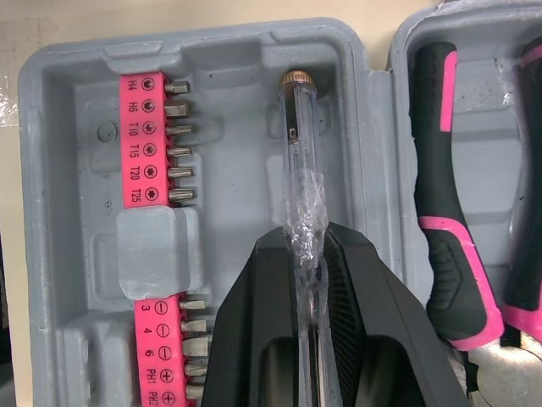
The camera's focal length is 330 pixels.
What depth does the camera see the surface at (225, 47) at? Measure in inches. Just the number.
4.5
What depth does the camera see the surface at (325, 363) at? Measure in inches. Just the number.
3.7
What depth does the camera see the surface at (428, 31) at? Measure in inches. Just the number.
4.4
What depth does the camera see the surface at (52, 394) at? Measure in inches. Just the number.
4.5
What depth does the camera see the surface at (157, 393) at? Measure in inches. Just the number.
4.5
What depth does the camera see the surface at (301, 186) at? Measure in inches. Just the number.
4.0
